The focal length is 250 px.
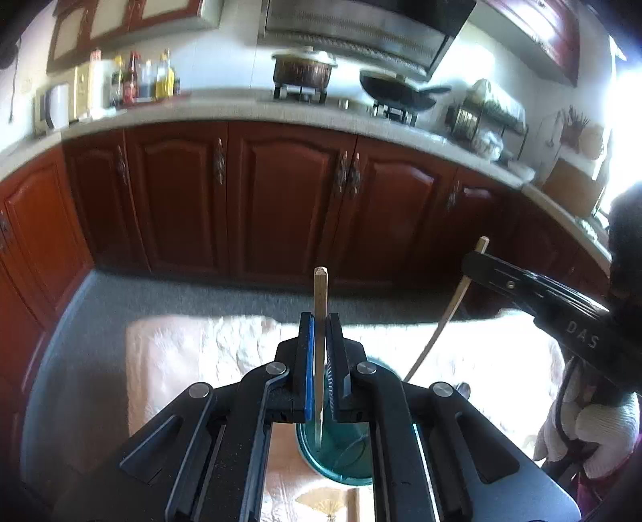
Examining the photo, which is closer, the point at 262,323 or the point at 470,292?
the point at 262,323

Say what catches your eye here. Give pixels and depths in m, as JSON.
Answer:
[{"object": "wooden chopstick", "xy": [321, 293], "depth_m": 0.117}, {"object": "teal cup", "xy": [345, 458], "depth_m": 0.171}, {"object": "pale fluffy cloth", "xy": [201, 353], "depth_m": 0.273}, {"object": "pot", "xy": [303, 68], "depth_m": 0.659}]

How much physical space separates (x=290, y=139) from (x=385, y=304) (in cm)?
85.4

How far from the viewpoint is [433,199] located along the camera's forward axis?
0.839 metres

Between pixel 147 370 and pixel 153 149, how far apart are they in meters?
0.729

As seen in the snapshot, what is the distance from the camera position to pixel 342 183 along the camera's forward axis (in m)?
0.788

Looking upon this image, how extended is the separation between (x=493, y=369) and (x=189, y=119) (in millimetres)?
998

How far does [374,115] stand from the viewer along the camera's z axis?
741 millimetres

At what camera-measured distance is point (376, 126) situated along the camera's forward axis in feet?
2.134

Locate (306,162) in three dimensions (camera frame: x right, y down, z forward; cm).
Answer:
(-3.4, -31.7, 73.3)

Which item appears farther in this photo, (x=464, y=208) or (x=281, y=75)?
(x=464, y=208)

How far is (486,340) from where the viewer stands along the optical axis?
1.197 feet

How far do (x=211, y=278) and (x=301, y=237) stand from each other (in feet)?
1.466

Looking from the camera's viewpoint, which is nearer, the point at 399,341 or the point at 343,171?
the point at 399,341

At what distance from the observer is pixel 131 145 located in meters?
0.600

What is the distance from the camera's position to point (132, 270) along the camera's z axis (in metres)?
0.938

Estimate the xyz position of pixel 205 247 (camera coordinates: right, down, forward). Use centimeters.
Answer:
(-44.1, -6.1, 90.6)

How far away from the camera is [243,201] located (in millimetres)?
801
